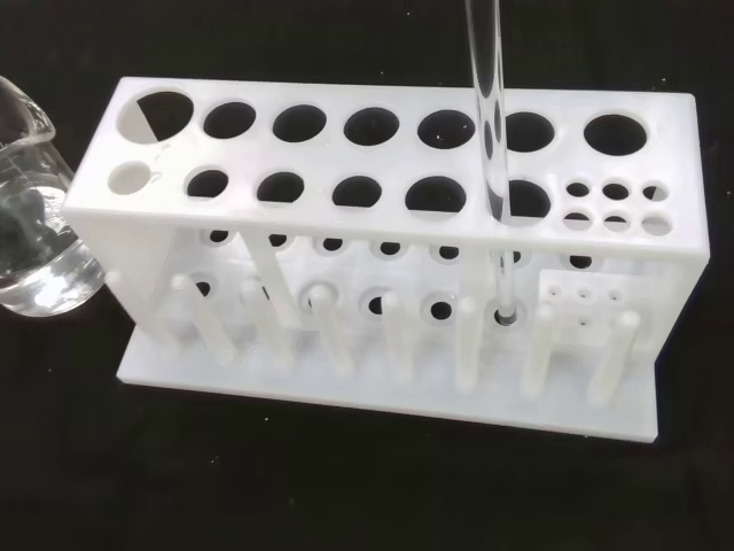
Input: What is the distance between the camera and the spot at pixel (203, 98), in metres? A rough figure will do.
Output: Roughly 0.28 m.
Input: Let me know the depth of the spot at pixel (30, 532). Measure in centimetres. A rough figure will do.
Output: About 29 cm from the camera.
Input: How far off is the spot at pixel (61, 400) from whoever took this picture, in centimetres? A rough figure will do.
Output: Somewhere near 32 cm.
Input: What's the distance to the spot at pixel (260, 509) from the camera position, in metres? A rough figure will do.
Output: Roughly 0.28 m.
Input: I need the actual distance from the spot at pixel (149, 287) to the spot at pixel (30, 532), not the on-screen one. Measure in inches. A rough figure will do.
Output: I'd say 4 in.
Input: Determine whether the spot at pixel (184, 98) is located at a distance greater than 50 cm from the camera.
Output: Nope.
